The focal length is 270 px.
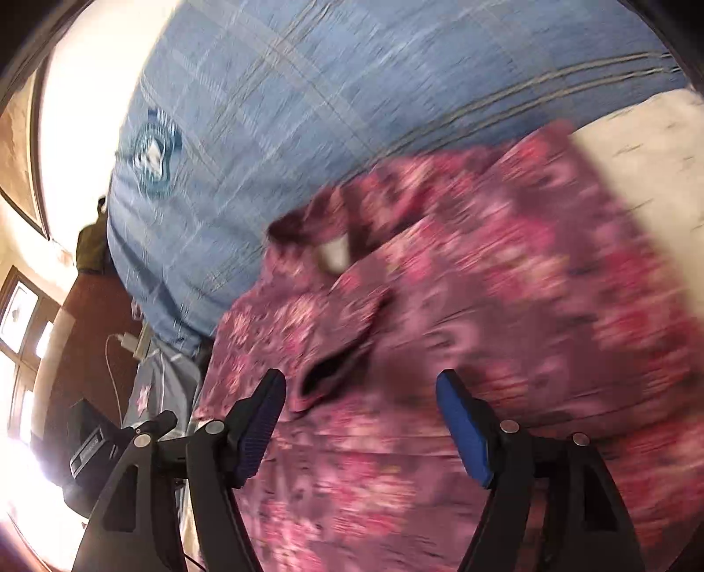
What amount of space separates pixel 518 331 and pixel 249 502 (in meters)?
0.240

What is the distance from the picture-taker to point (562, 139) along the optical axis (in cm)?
11.5

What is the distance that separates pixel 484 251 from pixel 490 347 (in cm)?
5.7

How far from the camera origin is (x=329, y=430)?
15.4 centimetres

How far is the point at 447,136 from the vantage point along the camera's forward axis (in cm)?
16.6

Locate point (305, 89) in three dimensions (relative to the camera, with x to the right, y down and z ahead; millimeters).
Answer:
(-41, -173, 169)

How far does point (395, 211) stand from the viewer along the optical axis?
0.625 feet

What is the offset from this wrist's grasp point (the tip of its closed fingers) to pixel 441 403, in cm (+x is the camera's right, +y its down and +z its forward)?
(3.3, 0.5, -3.0)

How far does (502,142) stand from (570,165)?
6.0 centimetres

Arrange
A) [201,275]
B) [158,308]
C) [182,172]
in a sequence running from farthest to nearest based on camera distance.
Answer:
[158,308]
[201,275]
[182,172]

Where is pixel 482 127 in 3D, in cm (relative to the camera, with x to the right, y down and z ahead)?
(9.2, -12.5, 15.1)

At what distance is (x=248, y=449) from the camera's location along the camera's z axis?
70 millimetres

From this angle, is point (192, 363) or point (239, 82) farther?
point (192, 363)

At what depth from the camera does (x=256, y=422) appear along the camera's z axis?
0.261 ft

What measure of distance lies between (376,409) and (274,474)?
110mm

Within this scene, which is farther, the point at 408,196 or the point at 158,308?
the point at 158,308

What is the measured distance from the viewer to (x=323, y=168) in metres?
0.214

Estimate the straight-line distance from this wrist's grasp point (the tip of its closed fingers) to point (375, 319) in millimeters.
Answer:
49

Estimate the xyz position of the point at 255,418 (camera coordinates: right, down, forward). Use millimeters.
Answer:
(-33, 39, 80)

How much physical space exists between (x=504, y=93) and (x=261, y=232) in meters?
0.267

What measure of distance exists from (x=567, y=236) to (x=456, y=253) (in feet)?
0.224

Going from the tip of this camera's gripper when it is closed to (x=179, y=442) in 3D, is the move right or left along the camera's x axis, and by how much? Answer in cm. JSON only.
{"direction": "left", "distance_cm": 5.9}

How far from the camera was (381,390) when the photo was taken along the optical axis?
0.143 metres

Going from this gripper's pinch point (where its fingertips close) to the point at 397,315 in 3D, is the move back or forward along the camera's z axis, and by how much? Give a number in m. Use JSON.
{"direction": "forward", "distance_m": 0.030}

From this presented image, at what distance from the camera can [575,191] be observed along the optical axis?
0.330ft

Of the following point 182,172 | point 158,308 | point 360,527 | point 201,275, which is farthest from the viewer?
point 158,308
